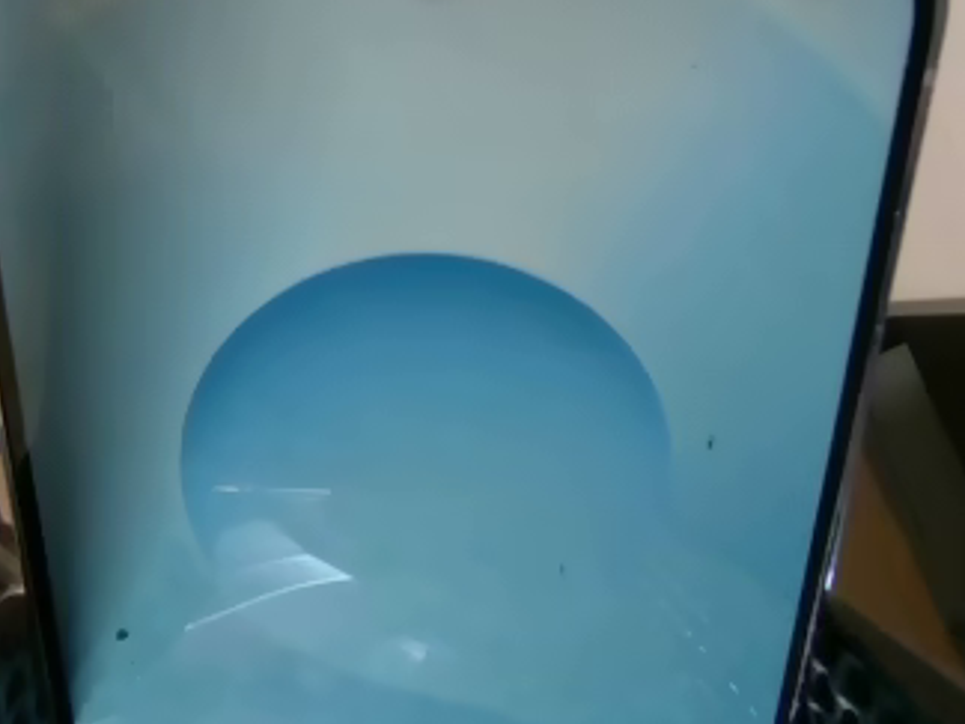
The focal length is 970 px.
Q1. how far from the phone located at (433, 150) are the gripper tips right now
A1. 5.2 cm

